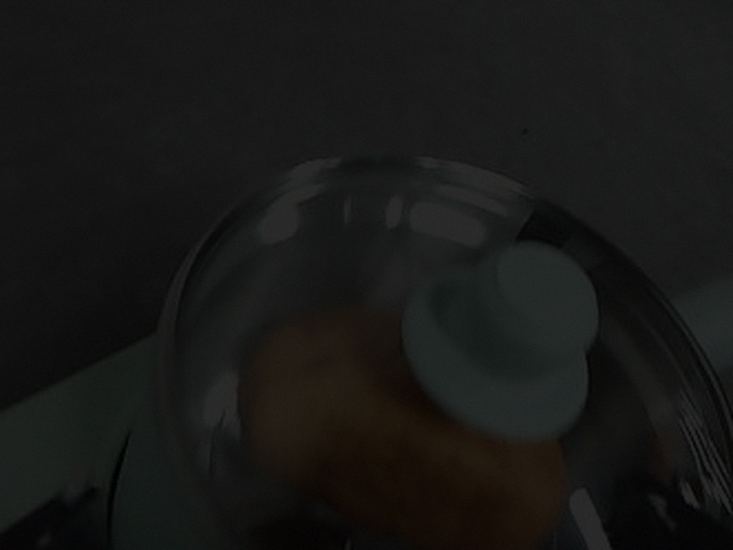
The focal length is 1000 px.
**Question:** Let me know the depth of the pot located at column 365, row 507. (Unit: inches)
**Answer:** roughly 9.6 in

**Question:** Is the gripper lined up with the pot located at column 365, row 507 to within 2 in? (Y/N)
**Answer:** N

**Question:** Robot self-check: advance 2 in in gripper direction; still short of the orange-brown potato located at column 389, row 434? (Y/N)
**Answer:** Y

